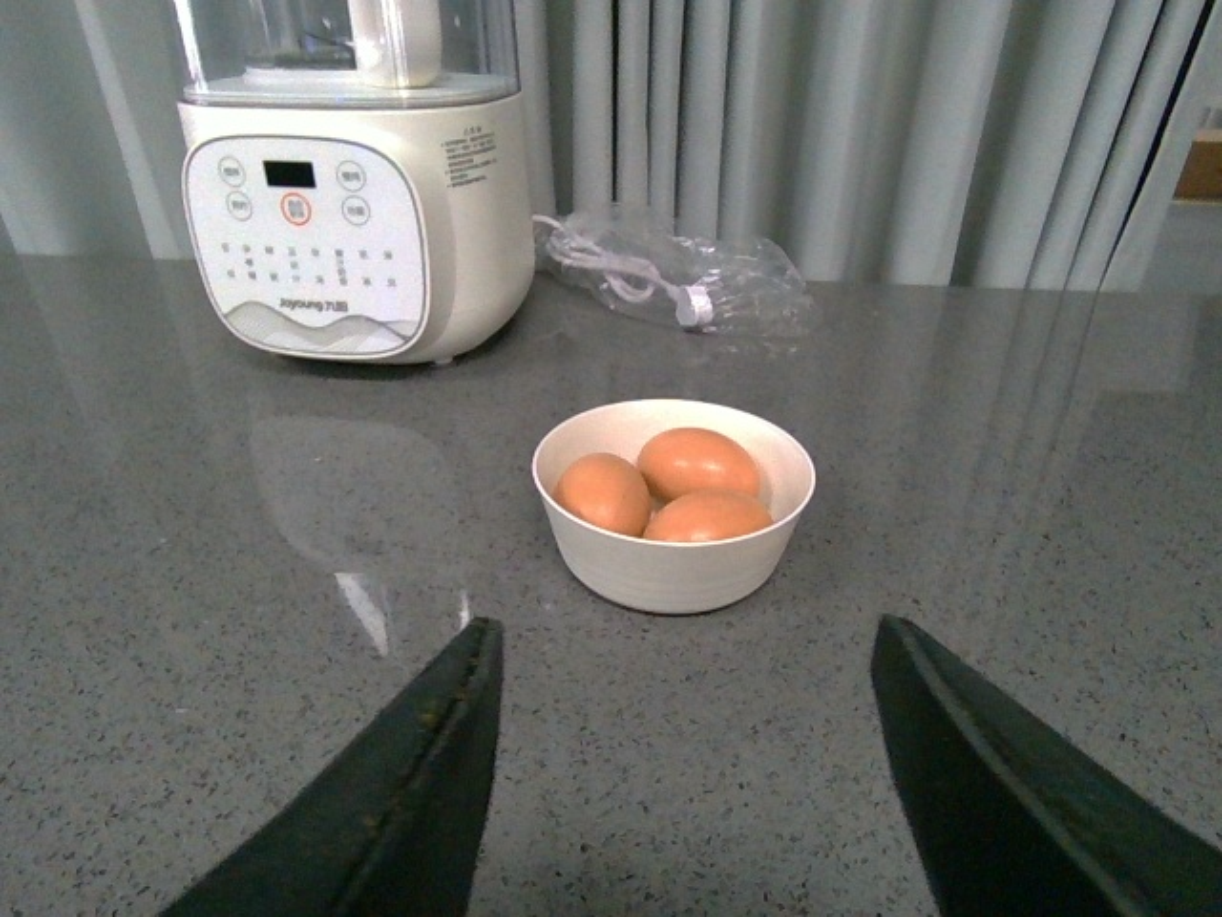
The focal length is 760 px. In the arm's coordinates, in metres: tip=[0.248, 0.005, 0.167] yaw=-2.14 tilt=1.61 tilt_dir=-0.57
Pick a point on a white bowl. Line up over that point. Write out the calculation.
White bowl: at (674, 574)
Going straight down, the gripper lands: below the image
Offset right in the image ≈ 0.013 m
Offset up in the image ≈ 0.156 m
Image right, in the arm's axes = (cos(yaw), sin(yaw)) = (cos(-2.14), sin(-2.14)) = (-0.539, -0.842)
Image up, in the arm's axes = (-sin(yaw), cos(yaw)) = (0.842, -0.539)
Move = offset right × image right + offset up × image up = 0.013 × (-0.539, -0.842) + 0.156 × (0.842, -0.539) = (0.124, -0.095) m
Goal = tip + move = (0.248, 0.005) + (0.124, -0.095) = (0.372, -0.090) m
Distance to move = √(0.124² + (-0.095)²) = 0.156 m
Lined up already (within 0.02 m)? 0.156 ≥ 0.02, so no
